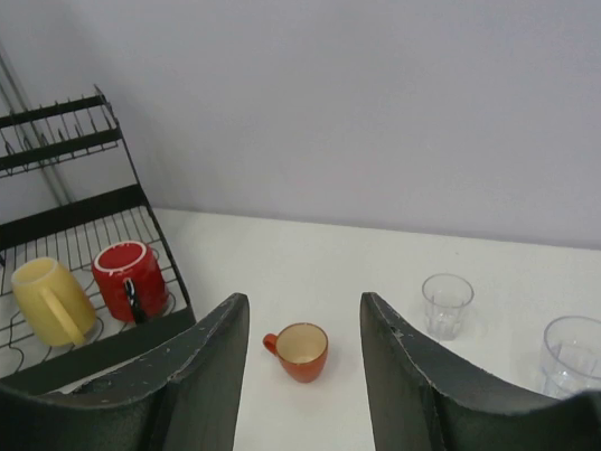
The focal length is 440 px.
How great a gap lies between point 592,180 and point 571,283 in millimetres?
156

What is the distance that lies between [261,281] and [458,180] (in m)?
0.356

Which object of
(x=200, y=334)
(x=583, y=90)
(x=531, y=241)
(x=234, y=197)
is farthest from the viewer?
(x=234, y=197)

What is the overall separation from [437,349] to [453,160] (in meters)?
0.638

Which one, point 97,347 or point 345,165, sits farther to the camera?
point 345,165

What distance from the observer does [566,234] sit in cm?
69.3

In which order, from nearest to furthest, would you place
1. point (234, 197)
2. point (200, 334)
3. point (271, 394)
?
point (200, 334)
point (271, 394)
point (234, 197)

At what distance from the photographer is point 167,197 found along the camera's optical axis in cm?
92.2

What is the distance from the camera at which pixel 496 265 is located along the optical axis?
0.679 meters

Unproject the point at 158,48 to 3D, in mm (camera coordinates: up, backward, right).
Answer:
(288, -728, -231)

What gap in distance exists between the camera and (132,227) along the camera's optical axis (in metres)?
0.864

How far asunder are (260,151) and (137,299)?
1.101 feet

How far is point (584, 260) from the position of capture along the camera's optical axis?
26.29 inches

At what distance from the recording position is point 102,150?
878 mm

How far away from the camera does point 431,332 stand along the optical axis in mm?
577

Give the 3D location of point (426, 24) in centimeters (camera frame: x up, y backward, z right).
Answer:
(26.8, -58.3, 16.8)

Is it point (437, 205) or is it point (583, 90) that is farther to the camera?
point (437, 205)

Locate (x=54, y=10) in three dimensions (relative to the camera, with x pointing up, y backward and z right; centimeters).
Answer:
(35.6, -74.5, -40.8)

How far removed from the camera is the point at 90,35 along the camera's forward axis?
2.470 feet

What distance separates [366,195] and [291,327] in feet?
1.026

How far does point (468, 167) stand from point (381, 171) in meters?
0.139

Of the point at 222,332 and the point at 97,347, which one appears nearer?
the point at 222,332

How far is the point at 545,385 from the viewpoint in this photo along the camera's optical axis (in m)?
0.465
